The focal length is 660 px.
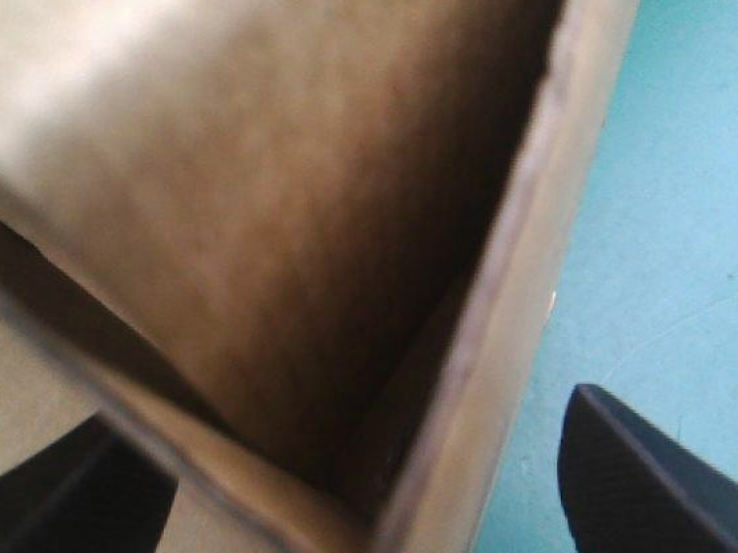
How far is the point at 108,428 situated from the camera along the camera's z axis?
0.097 meters

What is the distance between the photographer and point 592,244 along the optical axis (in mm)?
231

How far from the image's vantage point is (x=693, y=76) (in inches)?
9.94

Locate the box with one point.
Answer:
(288, 232)

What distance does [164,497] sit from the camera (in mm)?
114

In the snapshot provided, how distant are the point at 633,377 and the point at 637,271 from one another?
0.037 m

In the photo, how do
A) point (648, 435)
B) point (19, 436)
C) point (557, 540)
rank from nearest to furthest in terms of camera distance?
point (648, 435)
point (557, 540)
point (19, 436)

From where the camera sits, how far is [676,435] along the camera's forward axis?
0.204m

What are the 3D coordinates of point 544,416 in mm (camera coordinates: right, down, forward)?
(55, 44, 210)

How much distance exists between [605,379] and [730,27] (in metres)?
0.154

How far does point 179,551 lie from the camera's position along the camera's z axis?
0.684 feet

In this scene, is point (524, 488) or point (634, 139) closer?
point (524, 488)

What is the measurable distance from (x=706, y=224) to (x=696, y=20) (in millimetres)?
92

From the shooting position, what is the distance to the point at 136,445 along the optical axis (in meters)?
0.101

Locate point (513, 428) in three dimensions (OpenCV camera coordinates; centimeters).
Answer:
(4.4, 4.6, 20.4)

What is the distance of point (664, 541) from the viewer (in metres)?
0.086

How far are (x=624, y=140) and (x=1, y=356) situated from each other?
24.3cm

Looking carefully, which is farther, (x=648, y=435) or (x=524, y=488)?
(x=524, y=488)
